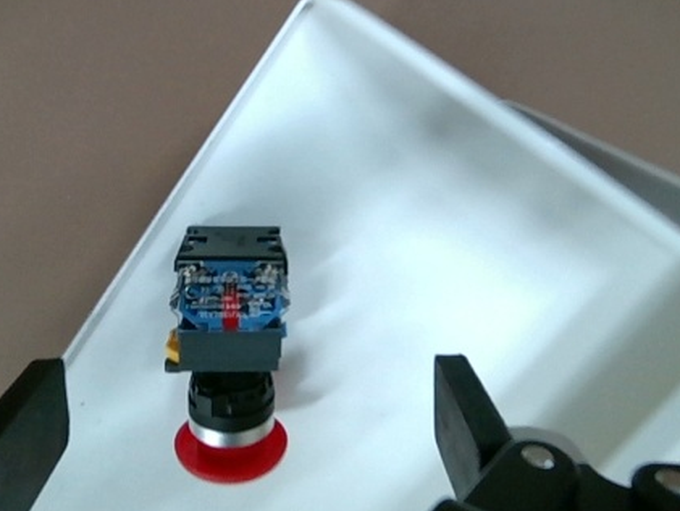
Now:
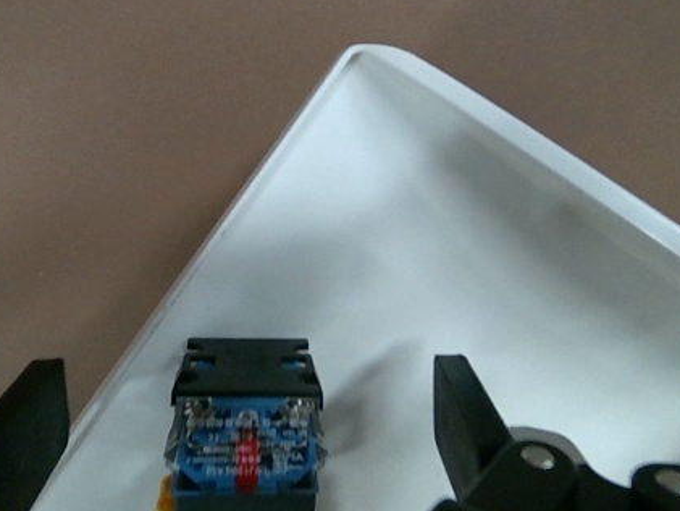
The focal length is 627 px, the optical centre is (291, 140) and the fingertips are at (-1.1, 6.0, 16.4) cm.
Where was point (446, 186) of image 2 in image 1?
[390, 107]
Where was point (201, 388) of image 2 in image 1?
[194, 255]
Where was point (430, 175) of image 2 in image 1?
[373, 100]
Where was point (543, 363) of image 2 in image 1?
[469, 248]
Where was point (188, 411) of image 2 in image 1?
[186, 273]
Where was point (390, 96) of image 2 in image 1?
[338, 37]
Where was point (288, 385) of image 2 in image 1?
[260, 253]
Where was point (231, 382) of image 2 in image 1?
[218, 251]
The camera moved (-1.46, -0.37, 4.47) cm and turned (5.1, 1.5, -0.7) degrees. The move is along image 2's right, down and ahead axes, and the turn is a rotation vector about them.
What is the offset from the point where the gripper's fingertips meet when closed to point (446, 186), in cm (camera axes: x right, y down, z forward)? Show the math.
In image 1: (390, 107)
Lens distortion: small
With the camera's turn undone = (390, 107) rotated by (-5.1, -1.5, 0.7) degrees = (373, 164)
Disparity in x = 373 - 446 = -73 px
Pixels from centre = 373 - 291 = 82 px
Depth = (focal length * move right - pixels from centre * move ahead) / disparity = (627 * (-1.46) - 82 * 4.47) / (-73) = (-915.42 - 366.54) / (-73) = -1281.96 / (-73) = 17.6 cm
Right of the camera = (x - centre x) * depth / focal length = (446 - 291) * 17.6 / 627 = 4.4 cm
Down from the camera = (y - centre y) * depth / focal length = (186 - 140) * 17.6 / 627 = 1.3 cm
Offset = (right, down, depth) - fingertips = (4.4, 1.3, 17.6) - (-1.1, 6.0, 16.4) = (5.5, -4.7, 1.2) cm
Would the fingertips close on that exact spot? no
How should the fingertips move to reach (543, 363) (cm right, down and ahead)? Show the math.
In image 1: (469, 248)
Lens distortion: small
With the camera's turn undone = (469, 248) rotated by (-5.1, -1.5, 0.7) degrees = (453, 308)
Disparity in x = 453 - 543 = -90 px
Pixels from centre = 453 - 291 = 162 px
Depth = (focal length * move right - pixels from centre * move ahead) / disparity = (627 * (-1.46) - 162 * 4.47) / (-90) = (-915.42 - 724.14) / (-90) = -1639.56 / (-90) = 18.2 cm
Right of the camera = (x - centre x) * depth / focal length = (543 - 291) * 18.2 / 627 = 7.3 cm
Down from the camera = (y - centre y) * depth / focal length = (363 - 140) * 18.2 / 627 = 6.5 cm
Offset = (right, down, depth) - fingertips = (7.3, 6.5, 18.2) - (-1.1, 6.0, 16.4) = (8.4, 0.5, 1.8) cm
Would the fingertips close on that exact spot? no
